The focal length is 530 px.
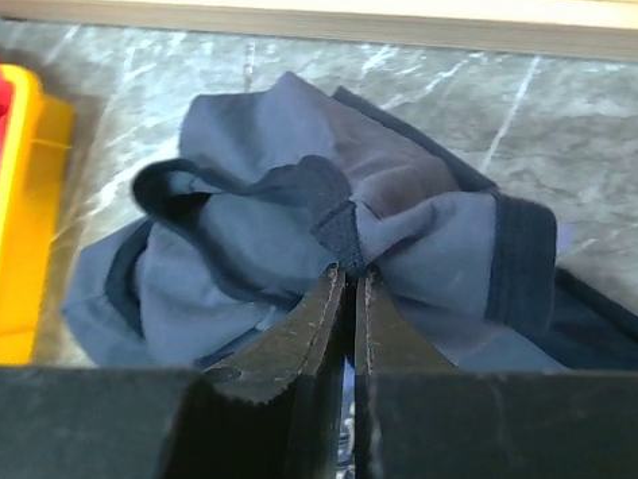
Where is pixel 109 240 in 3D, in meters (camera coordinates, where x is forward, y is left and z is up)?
(0.407, 0.153, 0.000)

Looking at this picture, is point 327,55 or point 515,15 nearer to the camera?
point 515,15

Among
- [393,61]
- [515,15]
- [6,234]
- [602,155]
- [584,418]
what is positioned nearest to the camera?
[584,418]

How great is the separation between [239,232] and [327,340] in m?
0.26

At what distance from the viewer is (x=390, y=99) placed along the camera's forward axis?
36.6cm

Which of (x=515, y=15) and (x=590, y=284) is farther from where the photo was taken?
(x=590, y=284)

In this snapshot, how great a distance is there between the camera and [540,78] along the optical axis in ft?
1.09

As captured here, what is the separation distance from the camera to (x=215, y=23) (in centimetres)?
39.3

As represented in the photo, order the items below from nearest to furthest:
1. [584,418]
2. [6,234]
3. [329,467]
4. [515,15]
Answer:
[584,418] < [329,467] < [515,15] < [6,234]

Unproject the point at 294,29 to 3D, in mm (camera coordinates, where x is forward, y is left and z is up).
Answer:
(373, 17, 150)

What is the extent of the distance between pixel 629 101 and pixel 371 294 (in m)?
0.29

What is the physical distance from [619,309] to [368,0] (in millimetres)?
242

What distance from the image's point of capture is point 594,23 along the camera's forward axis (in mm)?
276

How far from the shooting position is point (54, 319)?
1.507 feet

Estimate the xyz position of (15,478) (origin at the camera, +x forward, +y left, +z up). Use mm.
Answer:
(33, 17, -14)

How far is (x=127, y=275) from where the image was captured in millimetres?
402

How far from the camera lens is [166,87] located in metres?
0.43

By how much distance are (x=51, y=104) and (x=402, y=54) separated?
0.897 feet

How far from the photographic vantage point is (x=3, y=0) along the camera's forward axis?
0.43 meters

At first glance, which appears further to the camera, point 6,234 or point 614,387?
point 6,234

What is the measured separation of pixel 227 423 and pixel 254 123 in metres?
0.28

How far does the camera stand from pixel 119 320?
15.76 inches

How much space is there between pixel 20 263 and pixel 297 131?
0.885 ft
